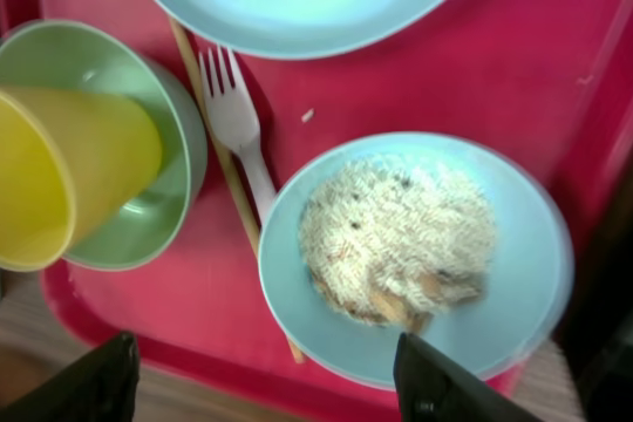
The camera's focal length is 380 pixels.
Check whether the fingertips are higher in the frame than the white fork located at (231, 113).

no

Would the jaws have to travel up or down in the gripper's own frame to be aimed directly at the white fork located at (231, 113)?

up

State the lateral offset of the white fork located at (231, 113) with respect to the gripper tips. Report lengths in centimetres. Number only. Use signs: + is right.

-1.8

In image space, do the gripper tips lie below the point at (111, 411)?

no

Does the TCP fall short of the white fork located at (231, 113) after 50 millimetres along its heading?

yes

